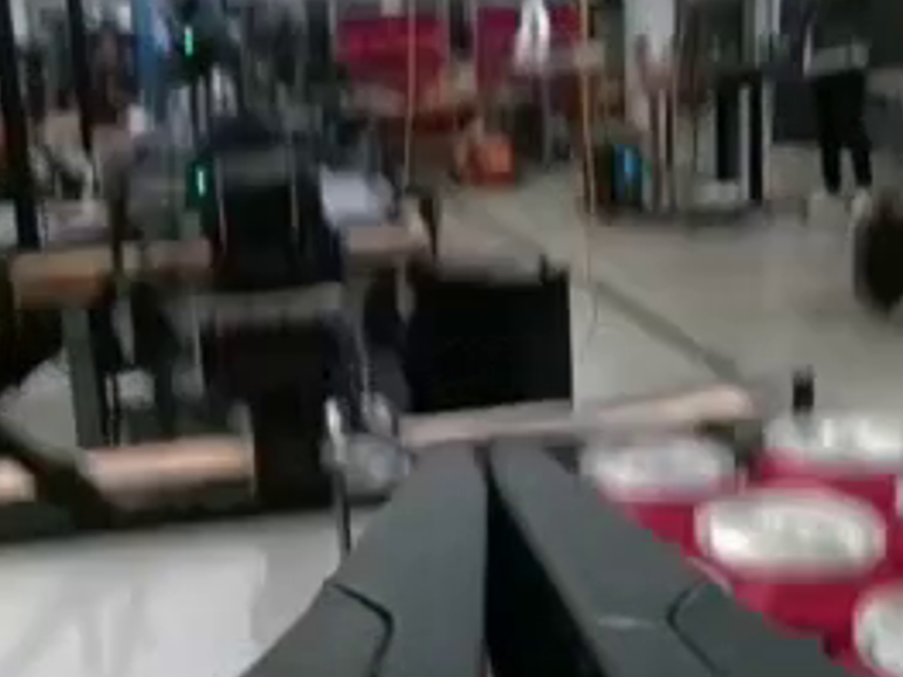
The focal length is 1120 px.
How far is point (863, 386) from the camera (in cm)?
350.5
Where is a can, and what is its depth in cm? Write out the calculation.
Position in the image: (794, 541)
Opposite edges: (700, 542), (876, 572)
Apparent span = √((876 - 700)² + (572 - 542)²) = 179 px
Actual span ≈ 4.8 cm
Depth = focal length · actual span / apparent span = 1120 · 4.8 / 179 = 30.0 cm
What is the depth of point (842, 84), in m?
4.765
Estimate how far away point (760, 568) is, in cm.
31.5
